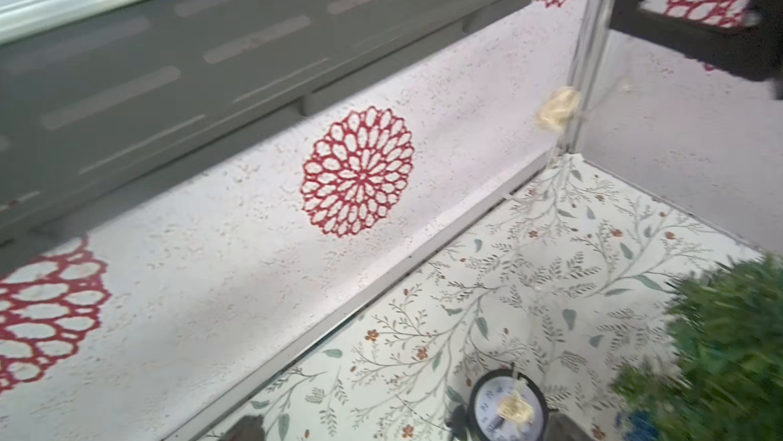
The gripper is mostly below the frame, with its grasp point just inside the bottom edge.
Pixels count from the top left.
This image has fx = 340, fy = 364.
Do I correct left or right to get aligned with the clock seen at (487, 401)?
right
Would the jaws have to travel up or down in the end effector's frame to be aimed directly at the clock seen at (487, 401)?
down
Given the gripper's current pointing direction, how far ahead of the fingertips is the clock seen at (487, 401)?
0.200 m
